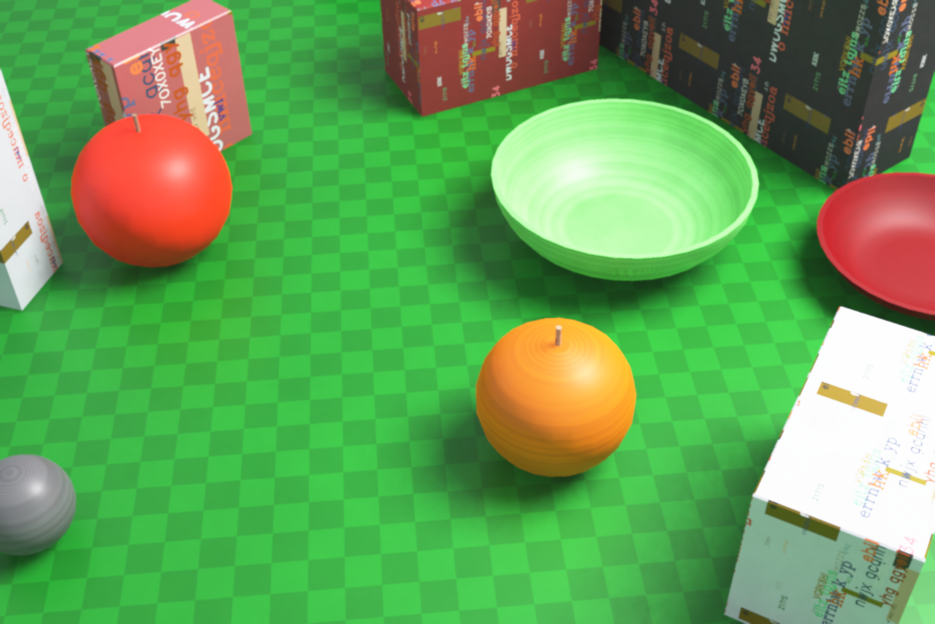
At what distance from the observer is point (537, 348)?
515 millimetres

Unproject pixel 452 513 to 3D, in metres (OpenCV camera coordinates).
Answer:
(-0.007, 0.090, 0.532)

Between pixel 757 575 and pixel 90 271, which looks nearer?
pixel 757 575

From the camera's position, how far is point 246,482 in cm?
54.7

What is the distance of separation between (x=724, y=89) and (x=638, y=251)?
0.489 ft

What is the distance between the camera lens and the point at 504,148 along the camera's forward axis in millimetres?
663

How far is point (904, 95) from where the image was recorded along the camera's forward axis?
67.4 cm

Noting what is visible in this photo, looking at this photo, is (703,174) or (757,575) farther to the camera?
(703,174)

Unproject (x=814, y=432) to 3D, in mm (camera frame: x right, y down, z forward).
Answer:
(134, 46, 459)

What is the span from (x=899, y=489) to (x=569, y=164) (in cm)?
31.7

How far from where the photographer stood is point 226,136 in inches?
28.86

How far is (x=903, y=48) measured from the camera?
2.115ft

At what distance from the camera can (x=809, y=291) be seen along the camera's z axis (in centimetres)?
63.6

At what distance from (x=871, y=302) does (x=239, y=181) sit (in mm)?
367

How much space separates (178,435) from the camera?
1.864ft

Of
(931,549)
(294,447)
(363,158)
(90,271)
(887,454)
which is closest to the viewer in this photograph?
(887,454)

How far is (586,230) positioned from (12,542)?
340 millimetres
